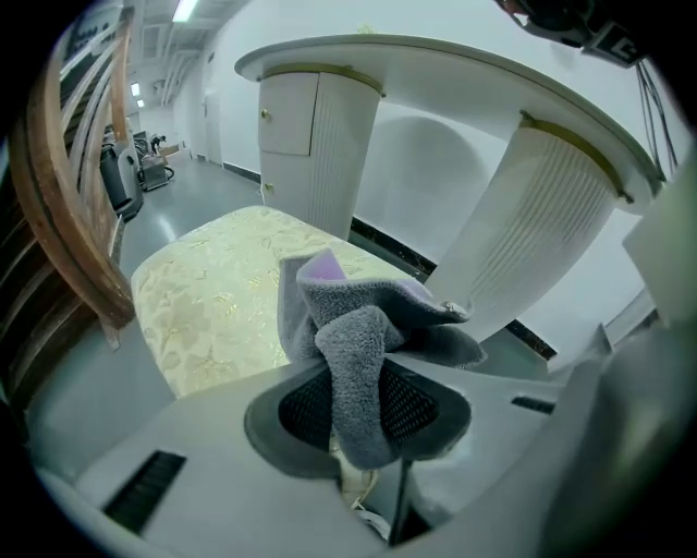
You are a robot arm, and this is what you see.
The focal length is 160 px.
Input: Are the camera and the cloth located at <355, 370> more than 3 centimeters apart?
Output: yes
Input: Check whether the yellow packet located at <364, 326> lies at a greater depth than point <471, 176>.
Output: not found
Input: closer one? point <389, 170> / point <310, 162>
Output: point <310, 162>
Input: please estimate depth for point <475, 154>
(in centimeters) A rough figure will do. Just the number.
Output: 47
